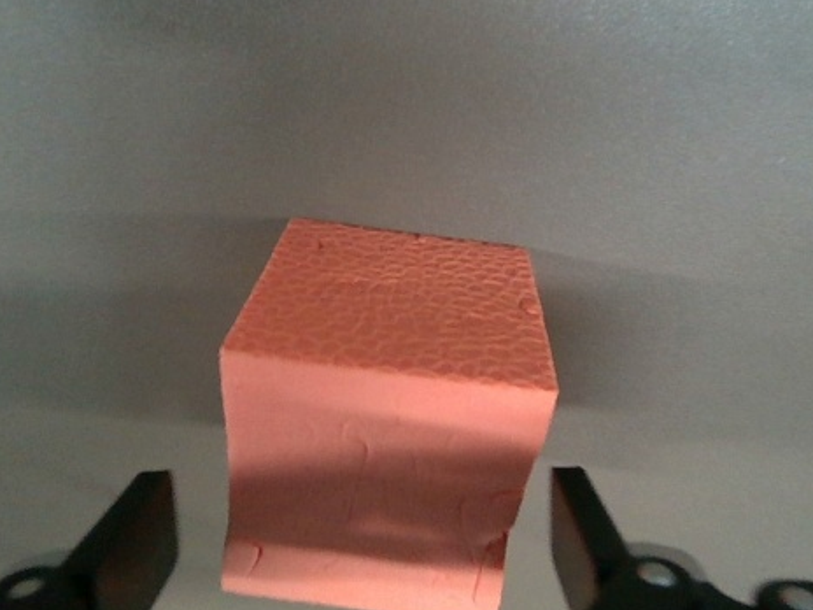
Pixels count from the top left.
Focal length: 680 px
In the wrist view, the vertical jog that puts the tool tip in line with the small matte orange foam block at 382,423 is 3 centimeters up.
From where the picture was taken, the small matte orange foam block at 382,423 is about 13 centimeters away.
